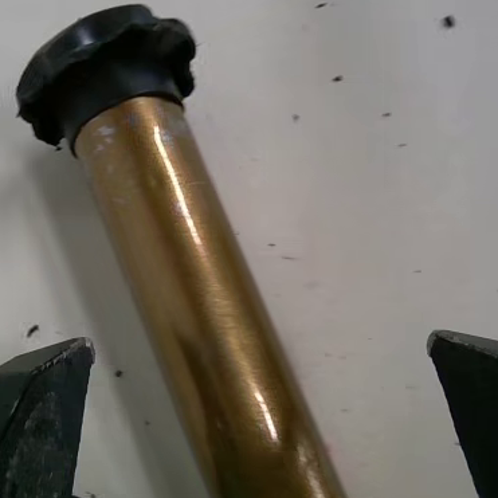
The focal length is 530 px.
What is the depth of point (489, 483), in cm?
8.4
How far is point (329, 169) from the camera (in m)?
0.149
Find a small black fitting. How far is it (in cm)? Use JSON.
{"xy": [118, 55], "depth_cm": 12.5}
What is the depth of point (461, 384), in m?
0.092
